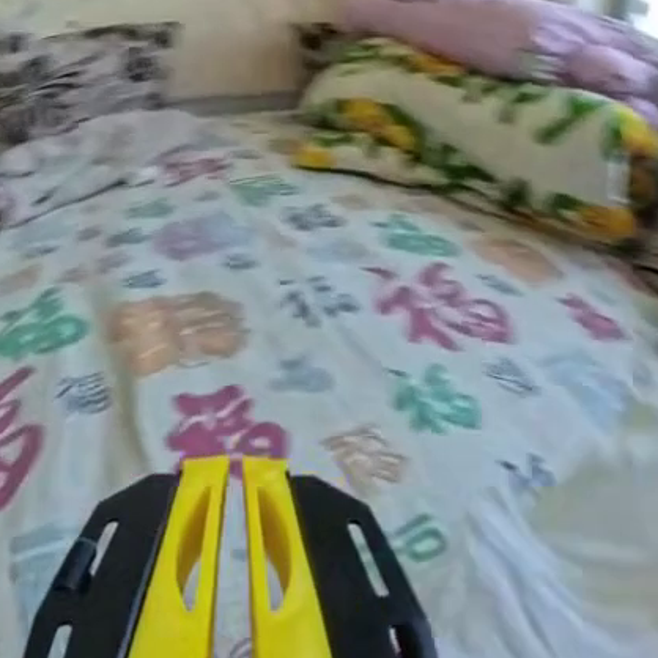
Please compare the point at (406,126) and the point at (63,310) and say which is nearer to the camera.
point at (63,310)
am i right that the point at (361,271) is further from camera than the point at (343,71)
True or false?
false
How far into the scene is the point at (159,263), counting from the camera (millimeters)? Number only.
692
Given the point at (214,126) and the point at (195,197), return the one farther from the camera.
point at (214,126)
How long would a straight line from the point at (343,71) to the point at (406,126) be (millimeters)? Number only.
301
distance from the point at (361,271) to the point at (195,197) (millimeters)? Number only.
423
